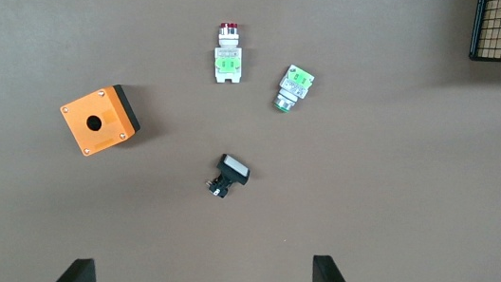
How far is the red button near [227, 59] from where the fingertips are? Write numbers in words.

Thirty-eight centimetres

